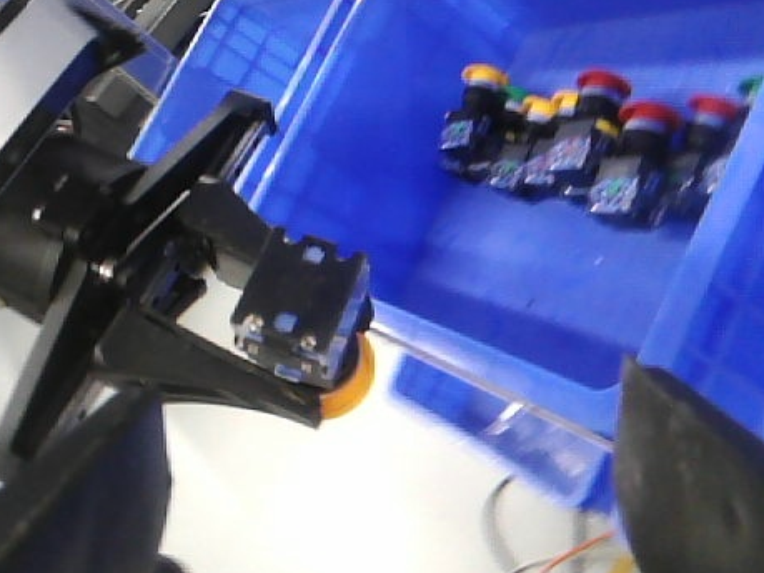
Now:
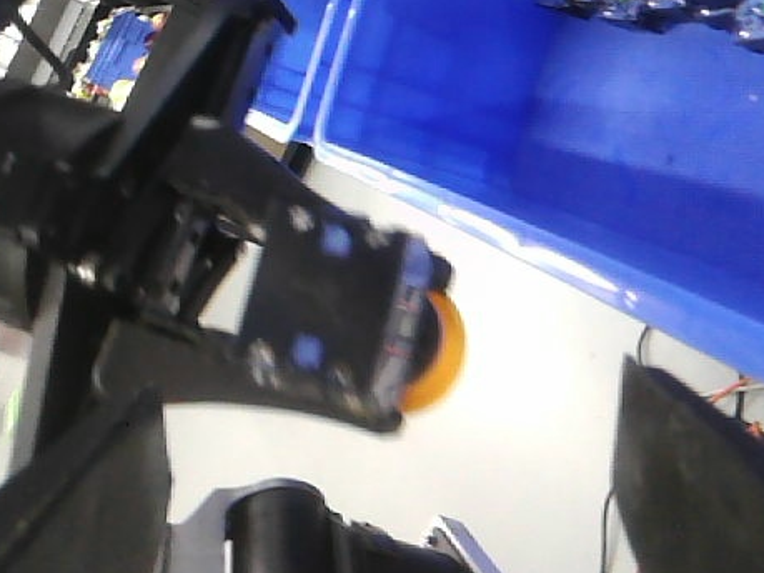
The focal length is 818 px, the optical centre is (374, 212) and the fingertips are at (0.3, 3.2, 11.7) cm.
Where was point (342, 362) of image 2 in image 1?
[309, 331]
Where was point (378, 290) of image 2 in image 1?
[340, 290]
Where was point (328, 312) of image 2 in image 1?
[304, 298]
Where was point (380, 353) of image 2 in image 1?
[334, 334]
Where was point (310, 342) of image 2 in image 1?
[289, 317]
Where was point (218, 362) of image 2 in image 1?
[194, 350]
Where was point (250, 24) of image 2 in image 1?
[247, 122]
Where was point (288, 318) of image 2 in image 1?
[275, 302]
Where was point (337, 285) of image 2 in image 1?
[312, 282]
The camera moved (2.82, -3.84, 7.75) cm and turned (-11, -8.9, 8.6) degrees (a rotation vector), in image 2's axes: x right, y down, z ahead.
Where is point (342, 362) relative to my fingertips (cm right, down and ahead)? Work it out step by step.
Same point in image 1: (309, 331)
Lens distortion: small
With the camera's turn undone = (309, 331) rotated by (11, 8.9, -8.6) degrees = (443, 172)
Disparity in y = 172 - 362 = -190 px
Pixels from centre = 172 - 212 = -40 px
Depth = (focal length * move down - pixels from centre * move ahead) / disparity = (818 * (-3.84) - (-40) * 7.75) / (-190) = (-3141.12 - (-310)) / (-190) = -2831.12 / (-190) = 14.9 cm
Right of the camera = (x - centre x) * depth / focal length = (342 - 374) * 14.9 / 818 = -0.6 cm
Down from the camera = (y - centre y) * depth / focal length = (362 - 212) * 14.9 / 818 = 2.7 cm
Offset = (right, down, depth) - fingertips = (-0.6, 2.7, 14.9) - (0.3, 3.2, 11.7) = (-0.9, -0.5, 3.2) cm
Between the fingers? no
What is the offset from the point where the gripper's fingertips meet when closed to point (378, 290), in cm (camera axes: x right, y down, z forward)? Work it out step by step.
Same point in image 1: (340, 290)
Lens distortion: small
With the camera's turn undone = (340, 290) rotated by (11, 8.9, -8.6) degrees = (468, 127)
Disparity in y = 127 - 290 = -163 px
Pixels from centre = 127 - 212 = -85 px
Depth = (focal length * move down - pixels from centre * move ahead) / disparity = (818 * (-3.84) - (-85) * 7.75) / (-163) = (-3141.12 - (-658.75)) / (-163) = -2482.37 / (-163) = 15.2 cm
Right of the camera = (x - centre x) * depth / focal length = (378 - 374) * 15.2 / 818 = 0.1 cm
Down from the camera = (y - centre y) * depth / focal length = (290 - 212) * 15.2 / 818 = 1.4 cm
Offset = (right, down, depth) - fingertips = (0.1, 1.4, 15.2) - (0.3, 3.2, 11.7) = (-0.2, -1.8, 3.5) cm
Between the fingers? no
